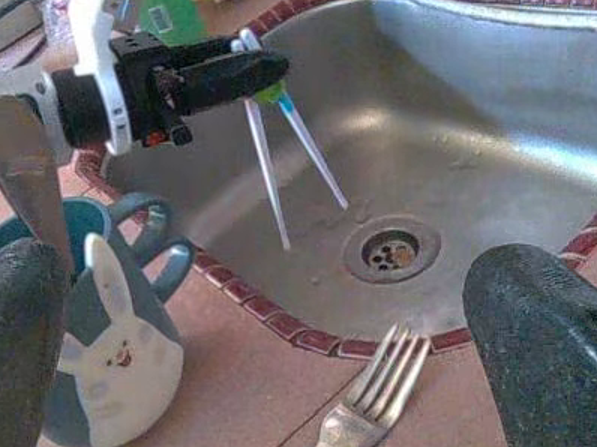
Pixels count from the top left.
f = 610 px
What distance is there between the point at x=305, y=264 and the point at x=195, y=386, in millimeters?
Best guess: 284mm.
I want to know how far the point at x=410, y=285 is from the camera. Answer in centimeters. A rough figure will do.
Estimated at 52cm.
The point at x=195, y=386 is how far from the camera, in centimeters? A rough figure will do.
The camera is 29cm from the point at x=195, y=386.
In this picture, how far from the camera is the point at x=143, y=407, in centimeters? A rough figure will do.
That's 26cm.
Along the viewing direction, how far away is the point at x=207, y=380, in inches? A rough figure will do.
I'd say 11in.
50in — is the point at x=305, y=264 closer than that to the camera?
yes
